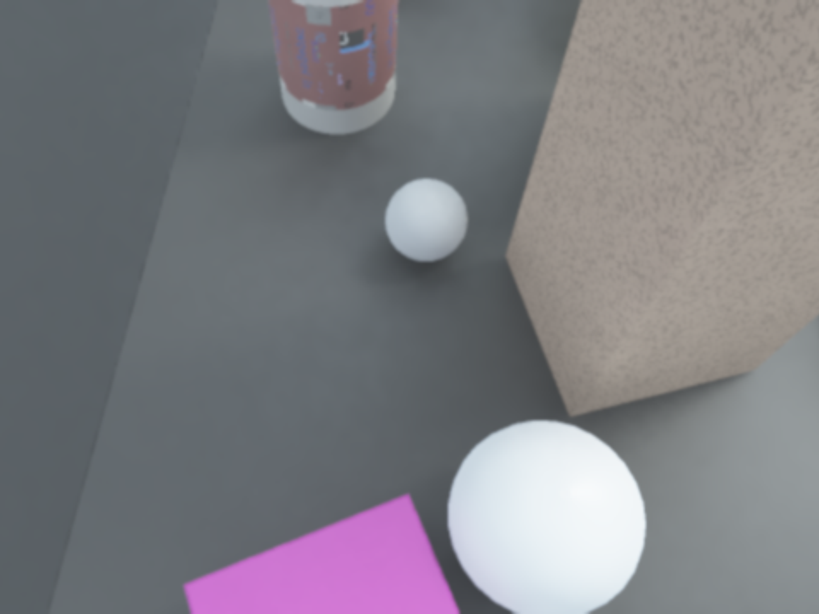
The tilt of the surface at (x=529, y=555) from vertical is 52°.
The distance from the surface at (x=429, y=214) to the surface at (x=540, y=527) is 12.2cm.
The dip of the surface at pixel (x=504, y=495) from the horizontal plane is 35°.
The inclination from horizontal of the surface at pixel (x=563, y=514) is 9°.
